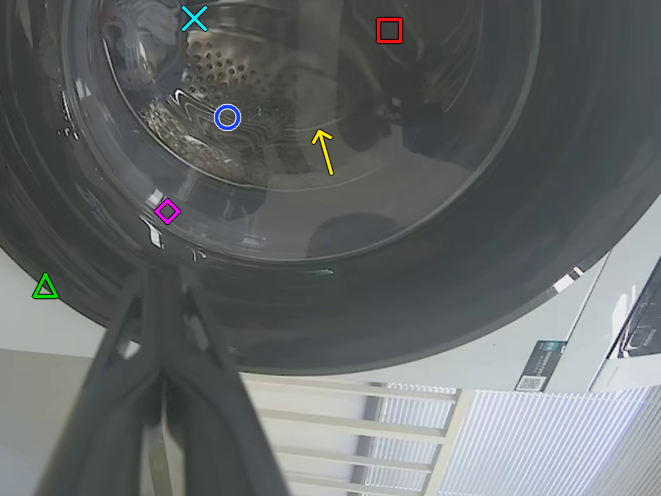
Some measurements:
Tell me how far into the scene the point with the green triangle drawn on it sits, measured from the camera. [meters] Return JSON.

{"answer_m": 0.378}

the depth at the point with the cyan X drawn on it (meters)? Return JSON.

{"answer_m": 0.345}

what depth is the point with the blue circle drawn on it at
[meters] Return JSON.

{"answer_m": 0.392}

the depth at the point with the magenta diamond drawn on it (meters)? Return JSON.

{"answer_m": 0.411}

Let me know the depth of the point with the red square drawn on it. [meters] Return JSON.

{"answer_m": 0.361}

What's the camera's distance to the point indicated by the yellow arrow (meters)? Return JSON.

{"answer_m": 0.401}

